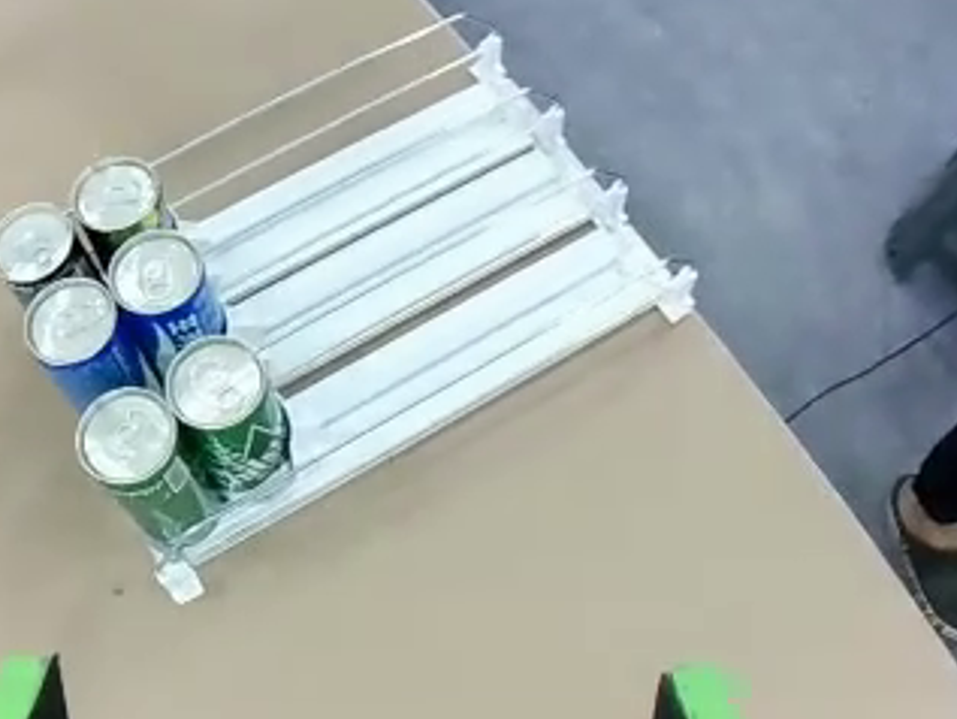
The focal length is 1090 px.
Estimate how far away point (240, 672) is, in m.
0.629
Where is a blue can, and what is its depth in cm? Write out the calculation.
Location: (76, 336)
Endpoints: (41, 360), (118, 324)
Apparent span = sqrt((118 - 41)**2 + (360 - 324)**2) = 85 px
Physical span ~ 4.6 cm
Distance = focal length * physical span / apparent span = 1090 * 4.6 / 85 = 59.0 cm
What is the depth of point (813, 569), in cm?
62.0
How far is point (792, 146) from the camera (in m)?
1.780
